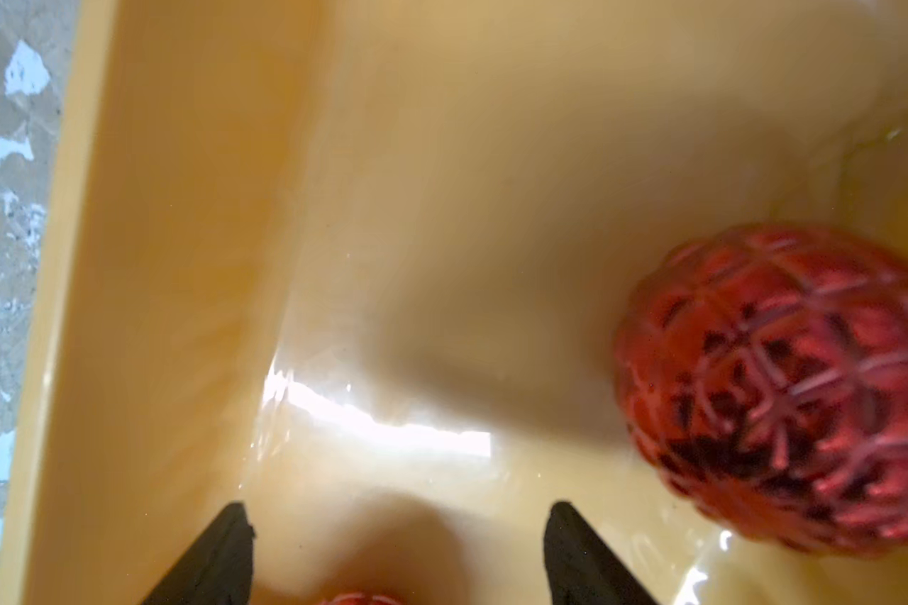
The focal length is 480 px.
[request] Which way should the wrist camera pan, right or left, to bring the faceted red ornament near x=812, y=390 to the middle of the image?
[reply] right
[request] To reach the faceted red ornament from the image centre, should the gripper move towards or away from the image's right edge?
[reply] towards
